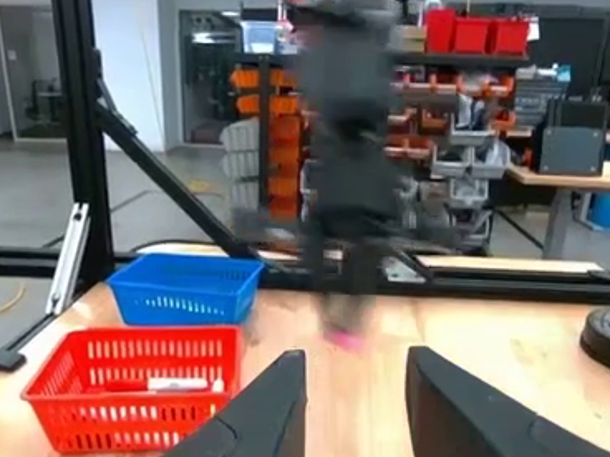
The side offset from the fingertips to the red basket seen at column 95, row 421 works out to 0.157 m left.
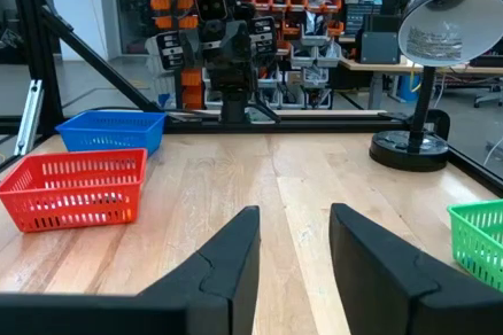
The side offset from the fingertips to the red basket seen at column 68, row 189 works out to 0.210 m left.
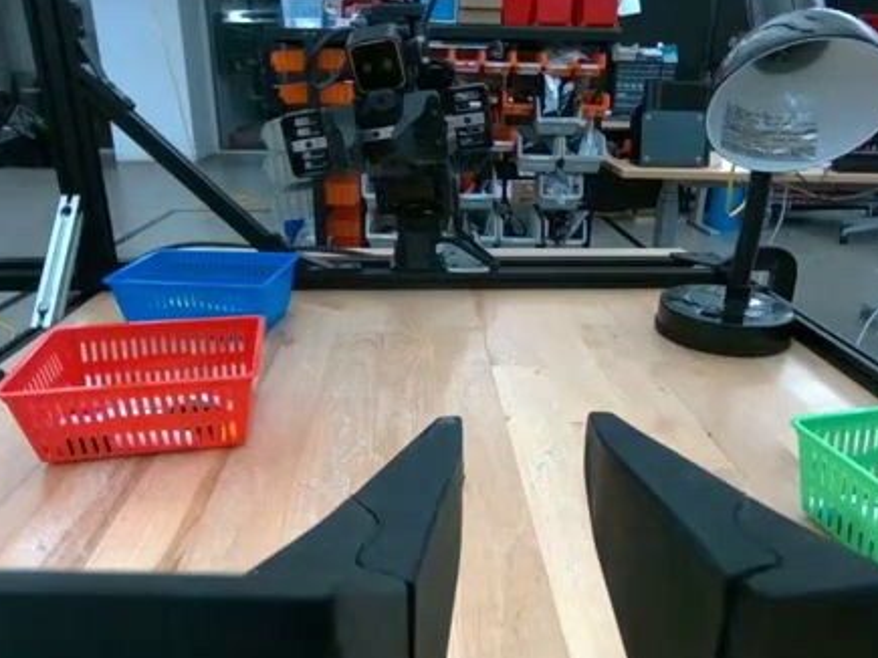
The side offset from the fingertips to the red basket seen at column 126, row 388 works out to 0.211 m left.
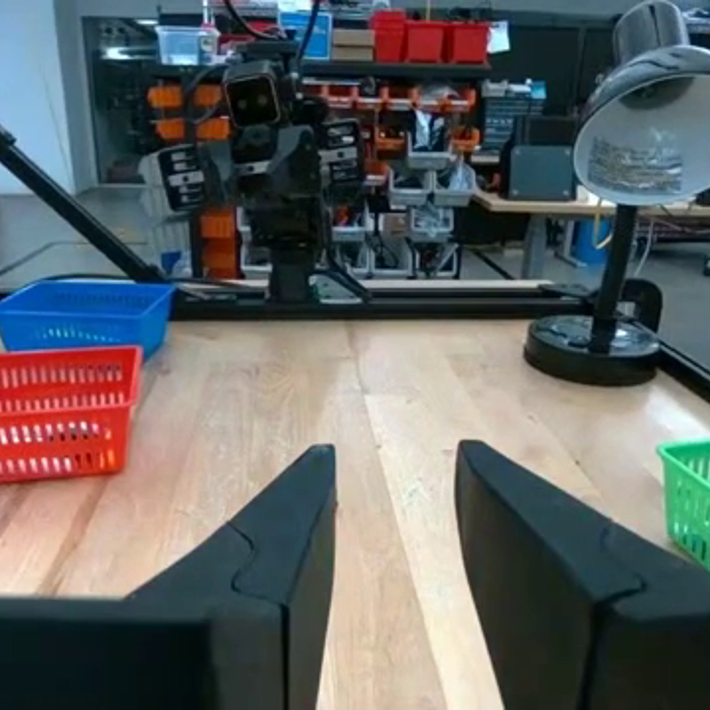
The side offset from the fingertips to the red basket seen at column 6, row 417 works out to 0.210 m left.
